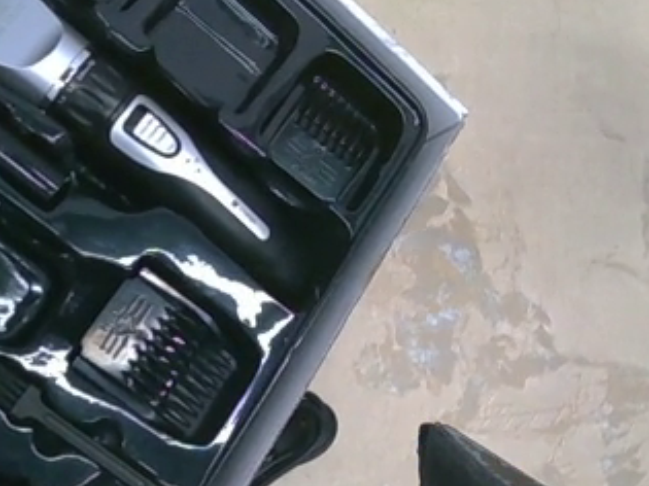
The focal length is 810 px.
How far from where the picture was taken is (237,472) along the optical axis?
288 millimetres

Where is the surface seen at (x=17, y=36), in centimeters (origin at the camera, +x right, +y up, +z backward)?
(-11.4, 7.7, -29.2)

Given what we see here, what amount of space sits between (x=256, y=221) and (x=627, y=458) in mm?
270

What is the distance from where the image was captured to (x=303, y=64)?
1.139 feet

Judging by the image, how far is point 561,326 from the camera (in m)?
0.453

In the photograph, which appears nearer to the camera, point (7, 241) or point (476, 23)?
point (7, 241)

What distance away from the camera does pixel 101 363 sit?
11.02 inches

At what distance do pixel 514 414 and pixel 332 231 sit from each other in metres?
0.160

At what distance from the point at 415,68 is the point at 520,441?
0.201 metres

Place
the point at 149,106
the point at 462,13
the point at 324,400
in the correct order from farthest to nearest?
1. the point at 462,13
2. the point at 324,400
3. the point at 149,106

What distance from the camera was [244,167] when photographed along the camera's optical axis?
1.080 ft

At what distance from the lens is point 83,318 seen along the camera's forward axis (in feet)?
0.926

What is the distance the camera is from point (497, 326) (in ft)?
1.418

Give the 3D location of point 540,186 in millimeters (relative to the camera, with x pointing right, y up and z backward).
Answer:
(120, 31, -466)

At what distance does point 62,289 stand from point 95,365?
0.102ft

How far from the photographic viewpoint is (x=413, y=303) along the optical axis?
1.343 ft

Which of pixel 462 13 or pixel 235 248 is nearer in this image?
pixel 235 248
